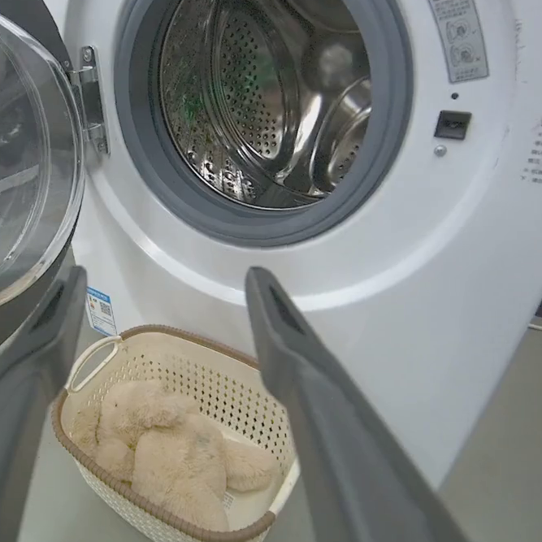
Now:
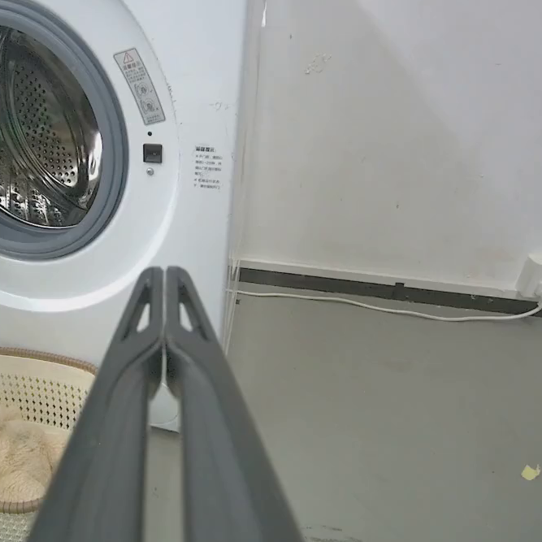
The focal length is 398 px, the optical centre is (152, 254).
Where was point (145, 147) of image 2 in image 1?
[443, 115]
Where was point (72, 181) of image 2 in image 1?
[272, 153]
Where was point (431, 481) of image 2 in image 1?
out of view
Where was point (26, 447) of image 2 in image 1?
[206, 452]
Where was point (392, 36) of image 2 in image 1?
out of view
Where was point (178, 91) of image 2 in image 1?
[534, 31]
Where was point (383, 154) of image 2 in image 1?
out of view
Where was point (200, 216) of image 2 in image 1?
[515, 223]
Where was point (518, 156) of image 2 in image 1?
out of view
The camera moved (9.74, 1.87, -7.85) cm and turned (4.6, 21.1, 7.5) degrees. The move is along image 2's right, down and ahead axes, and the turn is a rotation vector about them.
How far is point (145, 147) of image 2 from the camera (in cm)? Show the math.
In image 1: (443, 115)
Lens distortion: too large to triangulate
Estimated depth: about 46.1 cm
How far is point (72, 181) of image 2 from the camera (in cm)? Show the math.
In image 1: (272, 153)
Lens distortion: small
With the camera's turn undone = (272, 153) rotated by (-4.6, -21.1, -7.5) degrees = (110, 185)
Parallax in x = 110 - 72 = 38 px
Pixels from centre = 110 - 152 = -42 px
Depth = (focal length * move right - pixels from centre * move ahead) / parallax = (398 * 9.74 - (-42) * (-7.85)) / 38 = (3876.52 - 329.7) / 38 = 3546.82 / 38 = 93.3 cm
